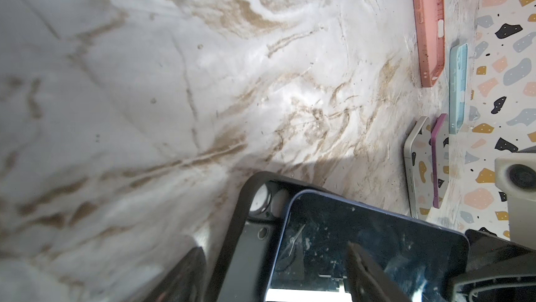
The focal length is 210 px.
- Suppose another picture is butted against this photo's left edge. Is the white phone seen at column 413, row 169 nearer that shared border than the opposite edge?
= no
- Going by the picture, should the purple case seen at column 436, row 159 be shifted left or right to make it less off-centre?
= left
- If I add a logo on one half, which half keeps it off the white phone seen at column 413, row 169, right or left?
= left
